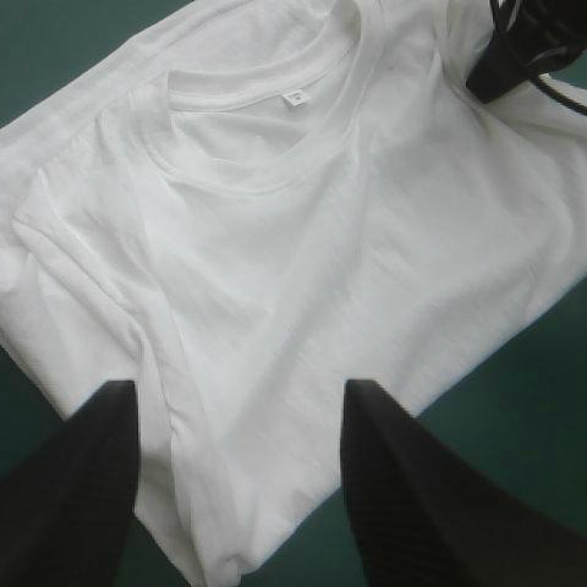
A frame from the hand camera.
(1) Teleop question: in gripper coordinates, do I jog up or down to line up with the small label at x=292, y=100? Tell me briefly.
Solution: It's up.
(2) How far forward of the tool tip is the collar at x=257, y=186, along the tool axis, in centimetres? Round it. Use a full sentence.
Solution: The approach depth from the fingertips to the collar at x=257, y=186 is about 28 cm.
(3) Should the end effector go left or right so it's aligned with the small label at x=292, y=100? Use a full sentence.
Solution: With respect to the fingers, the small label at x=292, y=100 is located on the right.
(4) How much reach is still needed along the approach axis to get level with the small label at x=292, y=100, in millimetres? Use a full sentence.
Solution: Depth-wise, along the approach, the small label at x=292, y=100 lies in front of the fingers by 323 mm.
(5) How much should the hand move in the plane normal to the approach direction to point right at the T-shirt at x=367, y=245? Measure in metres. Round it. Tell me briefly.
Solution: Shift 0.08 m right and 0.06 m down.
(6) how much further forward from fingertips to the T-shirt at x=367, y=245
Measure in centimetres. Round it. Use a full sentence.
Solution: The axial distance from the jaws to the T-shirt at x=367, y=245 is 27 cm.
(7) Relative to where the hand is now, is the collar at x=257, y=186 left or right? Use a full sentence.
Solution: With respect to the fingers, the collar at x=257, y=186 is located on the right.
